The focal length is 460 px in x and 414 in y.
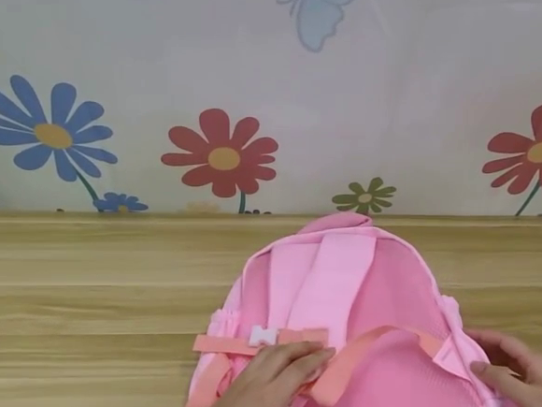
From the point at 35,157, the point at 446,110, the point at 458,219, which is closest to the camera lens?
the point at 446,110

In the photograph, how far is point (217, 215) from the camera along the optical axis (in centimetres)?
69.6

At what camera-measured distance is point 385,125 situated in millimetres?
585

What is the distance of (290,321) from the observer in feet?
1.479

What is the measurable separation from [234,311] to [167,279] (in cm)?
13.6

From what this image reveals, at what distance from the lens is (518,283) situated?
567 mm

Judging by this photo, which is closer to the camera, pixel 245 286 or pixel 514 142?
pixel 245 286

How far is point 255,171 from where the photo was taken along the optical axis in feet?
2.106

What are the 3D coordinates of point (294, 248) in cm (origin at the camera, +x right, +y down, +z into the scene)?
(2.9, 6.1, 54.9)

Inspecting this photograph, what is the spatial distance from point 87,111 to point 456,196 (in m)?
0.511

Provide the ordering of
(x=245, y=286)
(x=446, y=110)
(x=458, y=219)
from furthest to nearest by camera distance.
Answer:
(x=458, y=219) > (x=446, y=110) > (x=245, y=286)

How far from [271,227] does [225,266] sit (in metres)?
0.110

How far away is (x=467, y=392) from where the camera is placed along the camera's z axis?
1.239ft

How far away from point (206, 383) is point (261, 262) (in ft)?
0.604

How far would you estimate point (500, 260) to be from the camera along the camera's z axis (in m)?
0.606

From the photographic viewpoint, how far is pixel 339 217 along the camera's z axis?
0.611 m

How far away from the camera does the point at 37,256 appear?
617mm

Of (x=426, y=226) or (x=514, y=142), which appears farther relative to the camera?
(x=426, y=226)

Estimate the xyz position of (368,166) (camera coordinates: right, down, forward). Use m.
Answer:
(0.135, -0.055, 0.635)

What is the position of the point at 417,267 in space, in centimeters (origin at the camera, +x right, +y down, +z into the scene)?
(16.5, 7.9, 50.2)

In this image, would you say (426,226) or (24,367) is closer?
(24,367)

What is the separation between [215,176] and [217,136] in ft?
0.235

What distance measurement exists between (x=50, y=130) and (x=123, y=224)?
0.164m
